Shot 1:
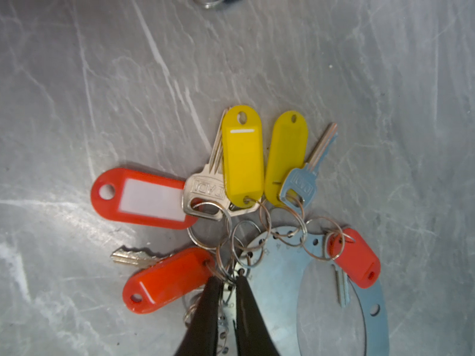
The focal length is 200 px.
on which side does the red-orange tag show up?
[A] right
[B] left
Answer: [B]
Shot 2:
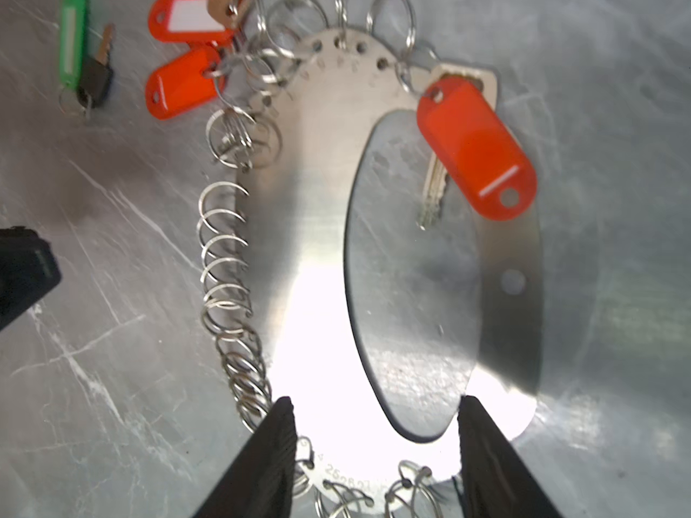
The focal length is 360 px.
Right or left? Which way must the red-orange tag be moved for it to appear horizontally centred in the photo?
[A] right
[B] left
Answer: [B]
